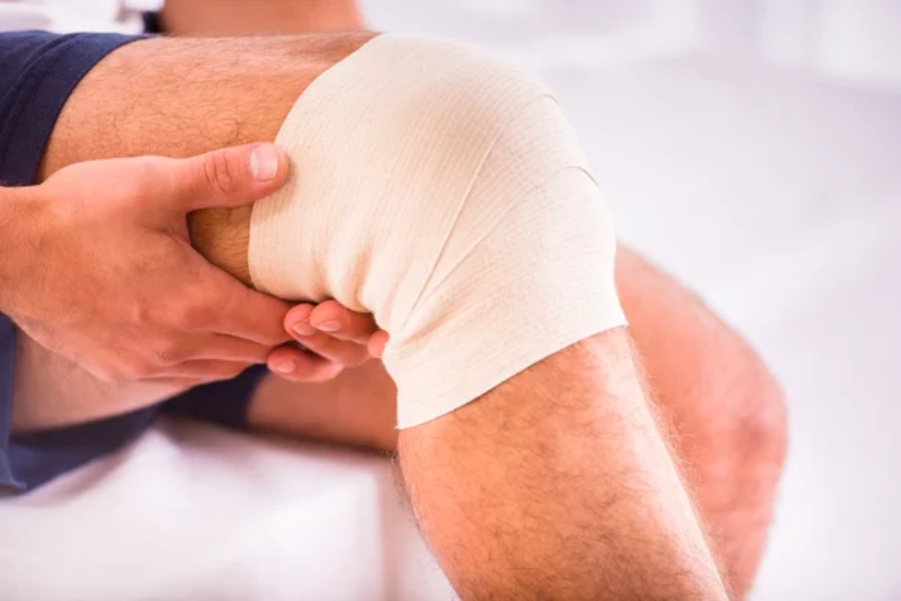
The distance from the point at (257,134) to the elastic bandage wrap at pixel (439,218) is 4.4 inches.
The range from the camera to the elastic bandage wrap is 27.8 inches.
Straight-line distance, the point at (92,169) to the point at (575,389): 11.1 inches.
